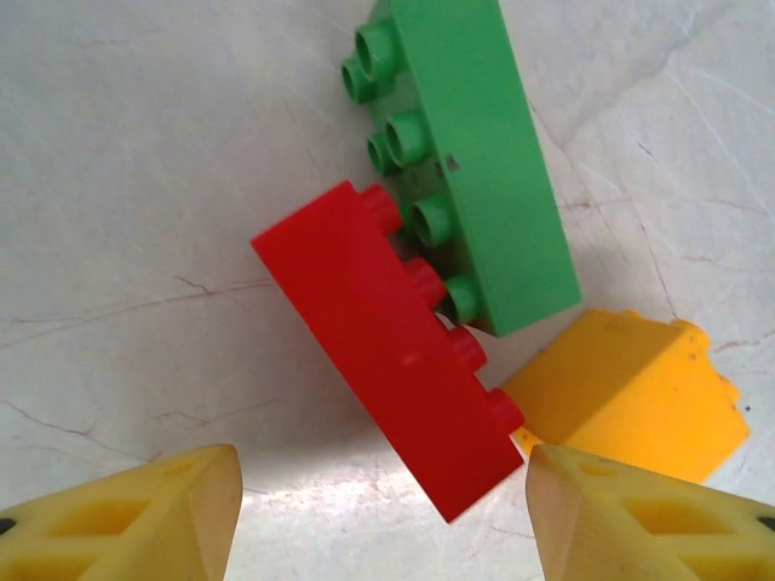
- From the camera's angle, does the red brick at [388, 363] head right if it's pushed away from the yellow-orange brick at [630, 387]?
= no
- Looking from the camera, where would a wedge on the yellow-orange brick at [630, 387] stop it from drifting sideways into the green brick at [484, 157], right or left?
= left
